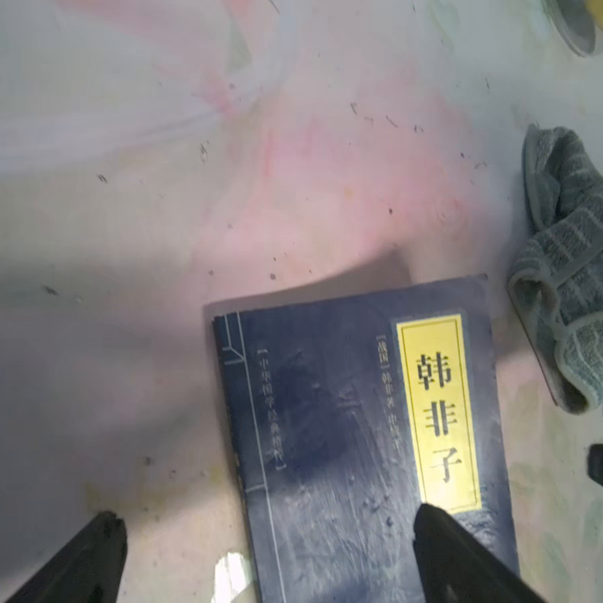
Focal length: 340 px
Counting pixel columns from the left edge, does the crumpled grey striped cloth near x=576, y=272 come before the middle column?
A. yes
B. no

B

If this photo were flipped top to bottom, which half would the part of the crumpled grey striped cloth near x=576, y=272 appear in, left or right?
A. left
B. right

B

